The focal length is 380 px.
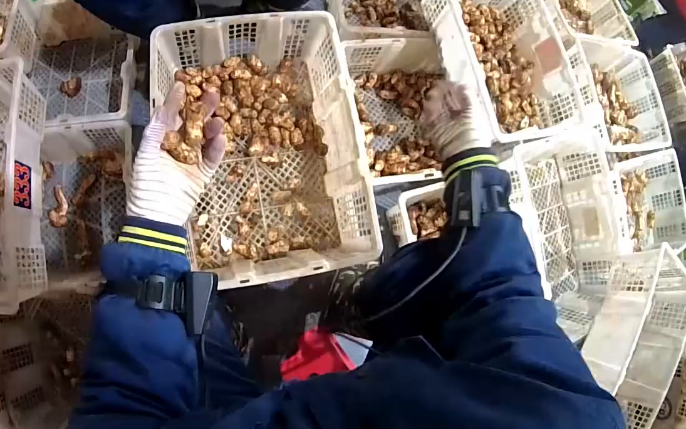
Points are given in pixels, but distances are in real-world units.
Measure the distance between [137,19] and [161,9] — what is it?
0.174ft

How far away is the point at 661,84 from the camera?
123.6cm

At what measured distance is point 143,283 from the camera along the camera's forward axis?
0.350m

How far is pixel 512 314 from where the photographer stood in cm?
32.6

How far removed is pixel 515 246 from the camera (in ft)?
1.421

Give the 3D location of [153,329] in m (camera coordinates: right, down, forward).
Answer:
(-0.188, 0.121, 0.344)

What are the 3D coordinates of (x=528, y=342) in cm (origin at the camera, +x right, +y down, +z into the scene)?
(13.8, 9.8, 25.1)

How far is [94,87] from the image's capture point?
84.3 cm

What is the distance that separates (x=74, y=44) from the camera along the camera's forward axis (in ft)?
2.734

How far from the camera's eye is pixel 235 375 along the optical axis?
17.20 inches

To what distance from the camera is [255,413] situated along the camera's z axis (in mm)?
254

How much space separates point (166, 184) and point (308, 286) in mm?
638

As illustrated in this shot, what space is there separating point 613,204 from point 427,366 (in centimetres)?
90.4

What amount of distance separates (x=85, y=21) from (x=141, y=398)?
39.70 inches

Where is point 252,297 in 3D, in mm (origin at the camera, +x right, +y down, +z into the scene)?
(-214, 202, 892)

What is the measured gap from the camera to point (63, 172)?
0.799 metres

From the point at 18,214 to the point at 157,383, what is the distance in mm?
463
